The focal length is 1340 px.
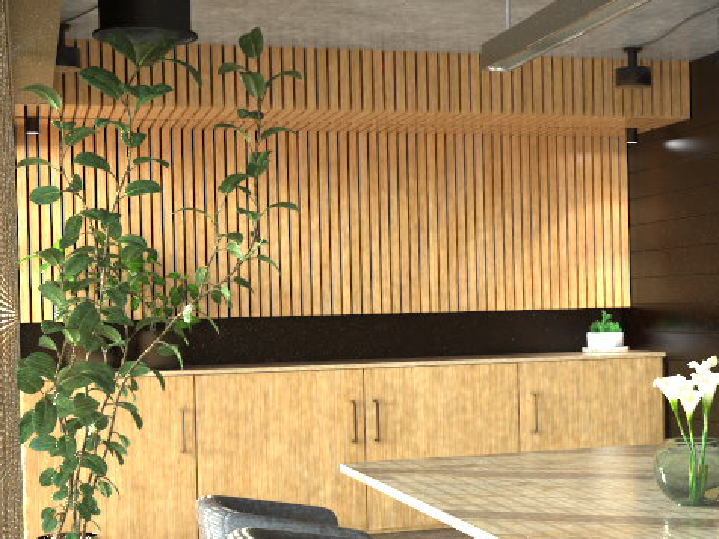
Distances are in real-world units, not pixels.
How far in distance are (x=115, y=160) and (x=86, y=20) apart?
1.87m

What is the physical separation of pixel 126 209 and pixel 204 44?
160cm

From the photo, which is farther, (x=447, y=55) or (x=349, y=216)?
(x=349, y=216)

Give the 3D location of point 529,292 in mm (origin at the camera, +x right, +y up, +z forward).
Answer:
(1393, -185, 10902)

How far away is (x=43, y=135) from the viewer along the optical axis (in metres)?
10.0

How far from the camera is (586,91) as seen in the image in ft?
32.3

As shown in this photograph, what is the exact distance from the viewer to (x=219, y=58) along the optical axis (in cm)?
922

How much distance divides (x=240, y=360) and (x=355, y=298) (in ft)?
3.33

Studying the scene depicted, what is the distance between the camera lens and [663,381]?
195 inches

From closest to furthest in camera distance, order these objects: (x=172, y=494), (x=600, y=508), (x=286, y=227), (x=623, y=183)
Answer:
(x=600, y=508) → (x=172, y=494) → (x=286, y=227) → (x=623, y=183)

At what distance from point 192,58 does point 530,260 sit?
3339 mm

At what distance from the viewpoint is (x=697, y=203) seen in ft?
32.7

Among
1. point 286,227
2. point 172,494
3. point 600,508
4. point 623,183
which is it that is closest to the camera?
point 600,508

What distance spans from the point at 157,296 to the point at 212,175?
1.08 metres

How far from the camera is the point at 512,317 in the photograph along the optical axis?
11068 millimetres

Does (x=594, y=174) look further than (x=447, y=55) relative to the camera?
Yes

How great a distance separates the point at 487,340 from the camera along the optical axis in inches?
434

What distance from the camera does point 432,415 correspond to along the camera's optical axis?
1004 cm

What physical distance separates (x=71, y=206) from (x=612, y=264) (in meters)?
4.37

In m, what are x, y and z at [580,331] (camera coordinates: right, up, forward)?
(1.87, -0.52, 11.21)

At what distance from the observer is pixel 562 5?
580 centimetres

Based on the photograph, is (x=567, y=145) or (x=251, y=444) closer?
(x=251, y=444)

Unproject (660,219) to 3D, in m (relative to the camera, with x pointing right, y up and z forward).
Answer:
(2.40, 0.40, 10.56)
